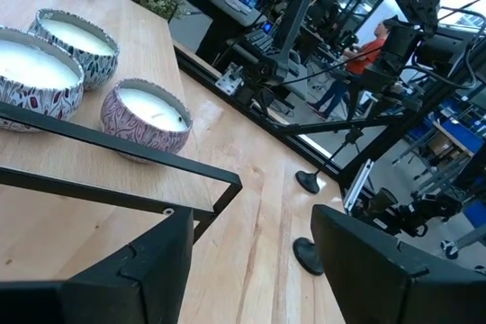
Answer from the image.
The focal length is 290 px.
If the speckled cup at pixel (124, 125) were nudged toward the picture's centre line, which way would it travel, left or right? Right
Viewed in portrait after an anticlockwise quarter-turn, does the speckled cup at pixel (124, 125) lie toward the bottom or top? Bottom
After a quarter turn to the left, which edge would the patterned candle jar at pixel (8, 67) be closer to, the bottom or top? Bottom
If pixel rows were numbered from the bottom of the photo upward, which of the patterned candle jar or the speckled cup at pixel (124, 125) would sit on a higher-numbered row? The patterned candle jar
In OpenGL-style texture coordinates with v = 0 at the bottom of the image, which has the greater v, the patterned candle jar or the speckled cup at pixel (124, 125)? The patterned candle jar
